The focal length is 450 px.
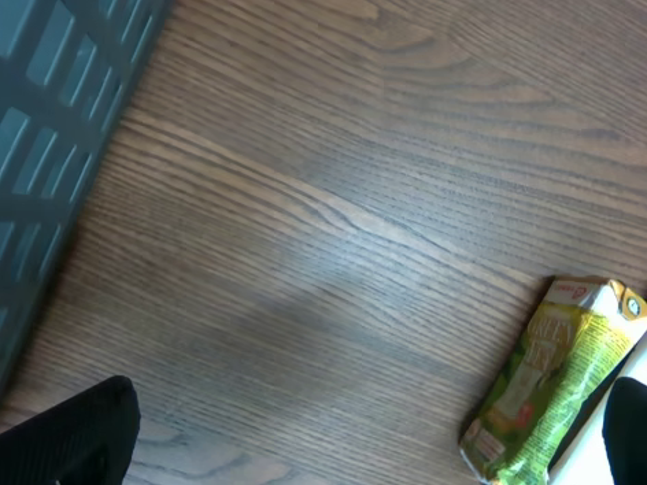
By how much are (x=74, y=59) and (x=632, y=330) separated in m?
0.289

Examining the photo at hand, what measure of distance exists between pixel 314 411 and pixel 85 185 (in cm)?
17.5

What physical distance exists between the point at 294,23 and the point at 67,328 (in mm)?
219

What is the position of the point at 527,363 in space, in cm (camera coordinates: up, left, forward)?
(-7.4, -12.4, 26.0)

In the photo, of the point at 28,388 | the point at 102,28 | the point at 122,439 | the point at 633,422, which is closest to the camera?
the point at 633,422

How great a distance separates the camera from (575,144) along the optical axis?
28.9 cm

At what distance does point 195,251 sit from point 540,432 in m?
0.214

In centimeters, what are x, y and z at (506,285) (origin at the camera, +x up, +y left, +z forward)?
(-2.8, -12.0, 28.2)

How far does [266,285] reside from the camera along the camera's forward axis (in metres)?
0.268

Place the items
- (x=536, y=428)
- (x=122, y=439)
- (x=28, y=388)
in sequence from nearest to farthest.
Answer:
1. (x=122, y=439)
2. (x=536, y=428)
3. (x=28, y=388)

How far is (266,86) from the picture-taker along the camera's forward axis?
271 millimetres

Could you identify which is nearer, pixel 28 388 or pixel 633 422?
pixel 633 422

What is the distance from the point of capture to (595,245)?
0.945ft

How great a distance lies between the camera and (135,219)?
26.3 cm

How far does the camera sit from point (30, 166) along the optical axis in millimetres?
166

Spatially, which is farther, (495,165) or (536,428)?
(495,165)

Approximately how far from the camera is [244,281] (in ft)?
0.876

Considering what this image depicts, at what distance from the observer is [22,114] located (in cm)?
14.7

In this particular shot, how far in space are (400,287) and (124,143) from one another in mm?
182

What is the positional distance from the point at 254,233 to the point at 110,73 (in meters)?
0.109

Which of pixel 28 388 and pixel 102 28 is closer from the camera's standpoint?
pixel 102 28

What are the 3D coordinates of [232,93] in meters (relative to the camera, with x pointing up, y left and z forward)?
(0.088, 0.053, 0.269)

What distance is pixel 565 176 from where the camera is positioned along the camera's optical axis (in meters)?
0.288
